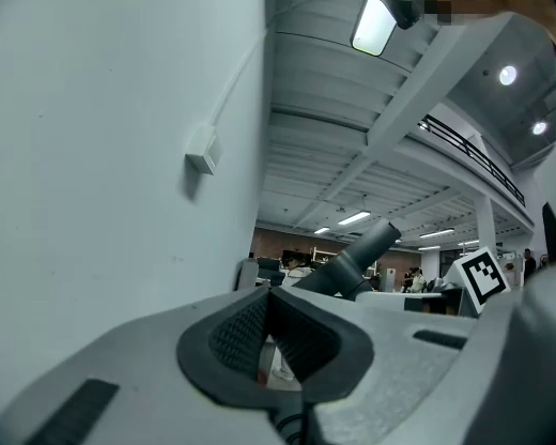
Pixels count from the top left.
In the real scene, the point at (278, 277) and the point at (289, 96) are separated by 122.5in, point to point.
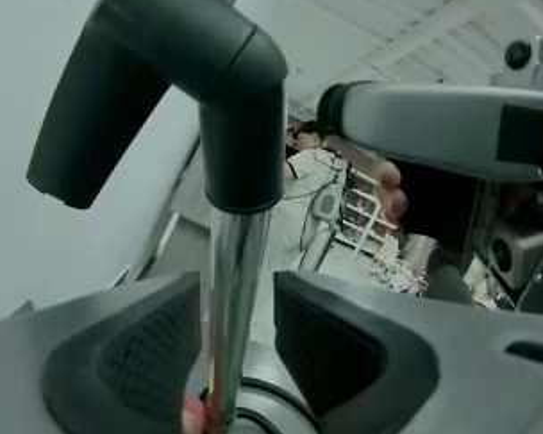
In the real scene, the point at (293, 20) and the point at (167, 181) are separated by 102.5in, point to point.
